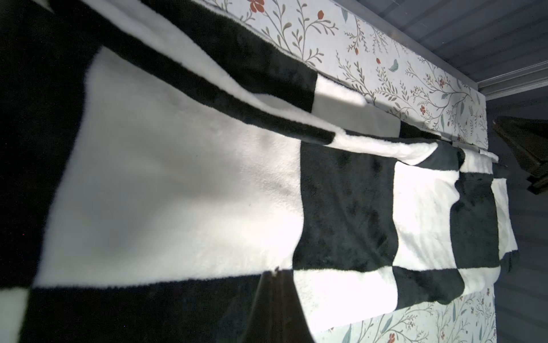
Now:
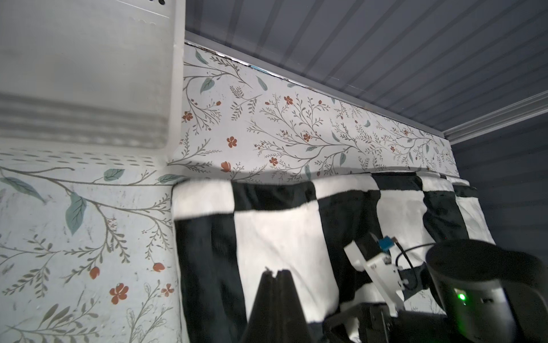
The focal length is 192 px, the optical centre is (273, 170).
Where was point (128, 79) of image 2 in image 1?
out of view
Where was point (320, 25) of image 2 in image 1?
out of view
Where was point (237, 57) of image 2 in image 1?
out of view
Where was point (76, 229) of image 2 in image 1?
out of view
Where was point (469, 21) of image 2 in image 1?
out of view
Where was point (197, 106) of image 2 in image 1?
out of view
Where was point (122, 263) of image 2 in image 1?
out of view
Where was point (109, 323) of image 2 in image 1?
out of view
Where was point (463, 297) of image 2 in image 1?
out of view
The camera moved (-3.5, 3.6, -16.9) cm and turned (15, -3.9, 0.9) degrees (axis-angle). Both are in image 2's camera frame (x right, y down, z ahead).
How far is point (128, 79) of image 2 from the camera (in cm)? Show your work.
In image 1: out of view, so can't triangulate
Depth ≈ 25.5 cm
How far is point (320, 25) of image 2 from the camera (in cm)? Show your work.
In image 1: out of view, so can't triangulate
Depth ≈ 33.2 cm
